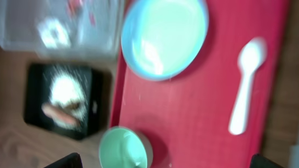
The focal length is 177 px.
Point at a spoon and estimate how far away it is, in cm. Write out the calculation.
Location: (245, 86)
Opposite edges: (231, 133), (257, 37)
Size in the image = √((257 − 231)² + (133 − 37)²) = 99 px
True size ≈ 16.8 cm
Depth = focal length × true size ÷ size in the image = 177 × 16.8 ÷ 99 = 30.0 cm
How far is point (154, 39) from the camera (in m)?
0.373
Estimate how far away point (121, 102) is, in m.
0.412
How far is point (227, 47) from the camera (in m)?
0.312
